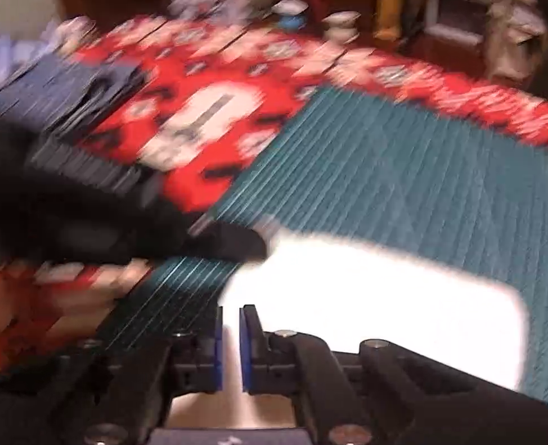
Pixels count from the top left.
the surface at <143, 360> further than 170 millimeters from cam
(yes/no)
no

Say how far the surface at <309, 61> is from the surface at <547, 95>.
1086 millimeters

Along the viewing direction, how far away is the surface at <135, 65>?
375 millimeters

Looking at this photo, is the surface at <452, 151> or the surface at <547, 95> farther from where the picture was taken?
the surface at <547, 95>

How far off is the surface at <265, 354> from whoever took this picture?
95 millimeters

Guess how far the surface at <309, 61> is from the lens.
411 millimeters

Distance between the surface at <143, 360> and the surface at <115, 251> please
111 millimeters

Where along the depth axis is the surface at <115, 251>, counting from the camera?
178 millimeters

